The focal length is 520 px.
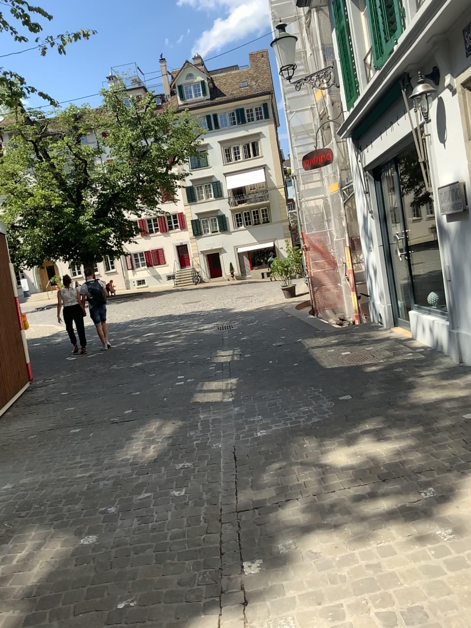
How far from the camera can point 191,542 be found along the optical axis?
277cm

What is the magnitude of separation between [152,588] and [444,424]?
7.43ft

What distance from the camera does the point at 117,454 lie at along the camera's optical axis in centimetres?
426

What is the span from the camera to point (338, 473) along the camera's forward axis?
128 inches

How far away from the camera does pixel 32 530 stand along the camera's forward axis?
317 centimetres

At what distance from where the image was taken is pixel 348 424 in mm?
4078

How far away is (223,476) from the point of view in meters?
3.58

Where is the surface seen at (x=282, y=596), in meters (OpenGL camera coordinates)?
(0.19, -1.19, -2.20)

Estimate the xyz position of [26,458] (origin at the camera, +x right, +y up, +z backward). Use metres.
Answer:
(-1.76, -1.23, -4.41)

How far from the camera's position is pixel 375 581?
2172mm

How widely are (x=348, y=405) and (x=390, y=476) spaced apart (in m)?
1.49

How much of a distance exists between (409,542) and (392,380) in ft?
8.96

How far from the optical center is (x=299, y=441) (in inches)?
155

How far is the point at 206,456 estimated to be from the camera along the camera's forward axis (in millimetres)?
3984

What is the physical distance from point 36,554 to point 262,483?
1.37 m

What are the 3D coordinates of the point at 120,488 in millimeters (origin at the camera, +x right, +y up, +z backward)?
(-798, -1208, -3600)
